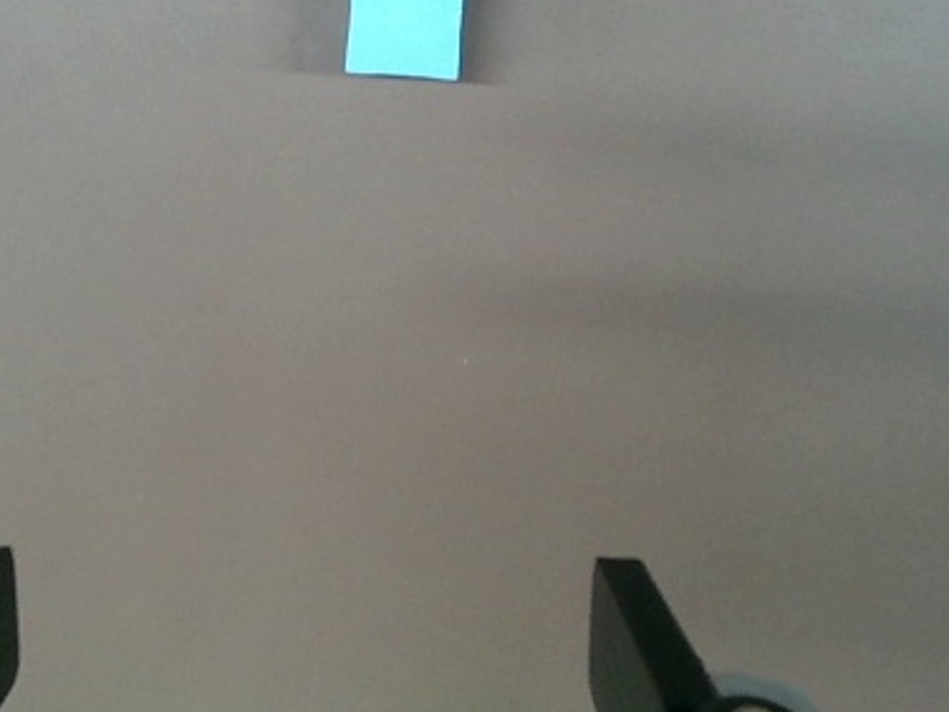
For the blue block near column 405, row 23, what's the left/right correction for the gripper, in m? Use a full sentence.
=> The left/right gap between the gripper fingers and the blue block near column 405, row 23 measures 0.029m to the right.
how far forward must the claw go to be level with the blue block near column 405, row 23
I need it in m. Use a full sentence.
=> In the gripper's forward direction, the gap from the tips to the blue block near column 405, row 23 measures 0.345m.
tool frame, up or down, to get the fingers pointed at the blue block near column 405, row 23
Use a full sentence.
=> For pointing at the blue block near column 405, row 23, the required vertical shift in gripper coordinates is up.
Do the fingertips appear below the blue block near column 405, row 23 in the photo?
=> Yes.
